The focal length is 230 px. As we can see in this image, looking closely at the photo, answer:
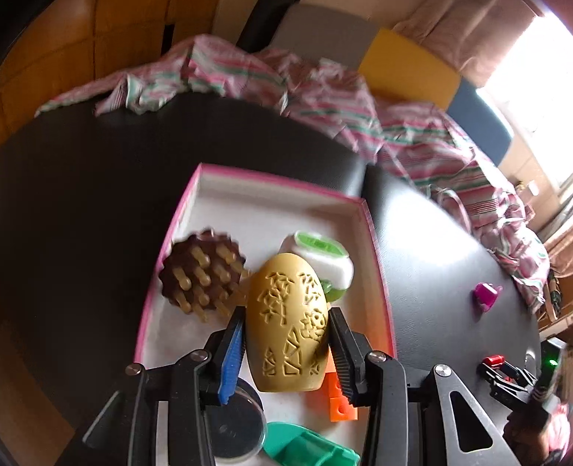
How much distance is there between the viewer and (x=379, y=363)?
67 millimetres

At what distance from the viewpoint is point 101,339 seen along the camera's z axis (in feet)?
0.42

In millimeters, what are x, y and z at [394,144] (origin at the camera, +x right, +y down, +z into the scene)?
(299, -253, 553)

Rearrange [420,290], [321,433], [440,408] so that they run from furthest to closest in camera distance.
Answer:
[420,290], [321,433], [440,408]

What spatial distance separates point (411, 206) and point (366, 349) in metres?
0.36

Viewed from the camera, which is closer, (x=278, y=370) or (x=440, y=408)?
(x=440, y=408)

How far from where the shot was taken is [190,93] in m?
0.40

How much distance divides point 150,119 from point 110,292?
31.0 centimetres

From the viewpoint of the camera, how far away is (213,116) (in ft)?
1.16

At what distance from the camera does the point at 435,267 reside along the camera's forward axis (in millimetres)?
296

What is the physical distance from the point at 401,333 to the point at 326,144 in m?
0.33

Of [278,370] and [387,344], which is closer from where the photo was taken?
[278,370]

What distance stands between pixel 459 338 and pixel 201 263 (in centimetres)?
35.0

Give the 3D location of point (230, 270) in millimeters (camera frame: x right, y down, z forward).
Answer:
(-38, 25, 149)

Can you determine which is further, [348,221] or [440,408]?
[348,221]

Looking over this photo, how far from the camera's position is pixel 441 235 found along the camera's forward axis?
13.92 inches

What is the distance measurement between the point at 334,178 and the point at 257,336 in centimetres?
28.6

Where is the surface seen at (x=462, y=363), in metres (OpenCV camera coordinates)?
(0.255, 0.178, 0.211)

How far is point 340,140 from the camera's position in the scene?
0.46 meters

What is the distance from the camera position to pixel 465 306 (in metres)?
0.28

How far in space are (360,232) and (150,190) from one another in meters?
0.25

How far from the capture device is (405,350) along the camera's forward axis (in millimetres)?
201

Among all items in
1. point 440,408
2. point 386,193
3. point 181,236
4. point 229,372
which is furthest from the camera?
point 386,193
